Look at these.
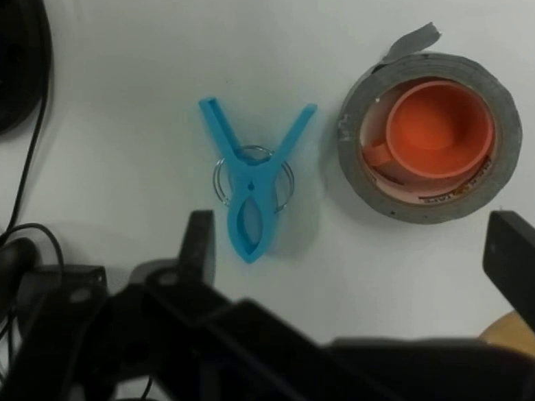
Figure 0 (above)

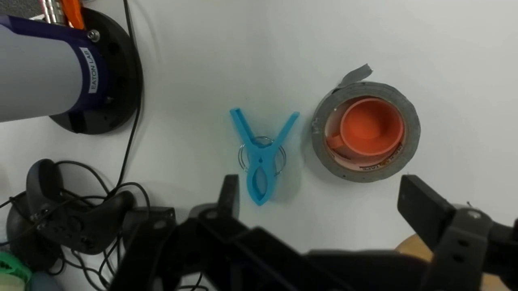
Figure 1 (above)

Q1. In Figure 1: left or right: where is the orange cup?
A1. right

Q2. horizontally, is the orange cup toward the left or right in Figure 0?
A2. right

